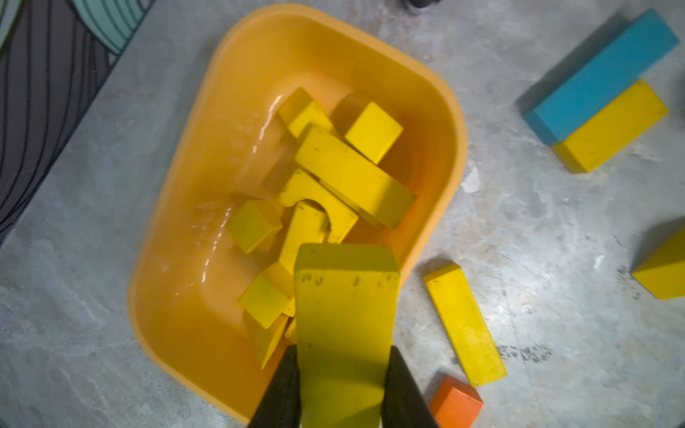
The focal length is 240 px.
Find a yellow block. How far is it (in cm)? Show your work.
Position in the image: (446, 283)
Opposite edges: (440, 269), (490, 381)
Span in pixels = sqrt((490 - 440)^2 + (381 - 269)^2) = 123 px
Actual span ≈ 9.4 cm
Distance from the camera = focal length * actual span / span in pixels = 240 * 9.4 / 123 = 18.3 cm
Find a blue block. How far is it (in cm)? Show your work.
Position in the image: (607, 66)
Opposite edges: (587, 62), (616, 96)
Span in pixels = sqrt((616 - 587)^2 + (96 - 62)^2) = 45 px
Actual span ≈ 2.9 cm
Distance from the camera = focal length * actual span / span in pixels = 240 * 2.9 / 45 = 15.5 cm
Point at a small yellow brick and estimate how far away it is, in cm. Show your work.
Position in the image: (253, 223)
Opposite edges: (241, 205), (265, 240)
Span in pixels = sqrt((265 - 241)^2 + (240 - 205)^2) = 42 px
Actual span ≈ 3.2 cm
Distance from the camera = focal length * actual span / span in pixels = 240 * 3.2 / 42 = 18.3 cm
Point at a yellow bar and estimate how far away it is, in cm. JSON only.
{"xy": [603, 134], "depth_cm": 17.0}
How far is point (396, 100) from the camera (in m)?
0.17
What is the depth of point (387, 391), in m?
0.07
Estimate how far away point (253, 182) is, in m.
0.22
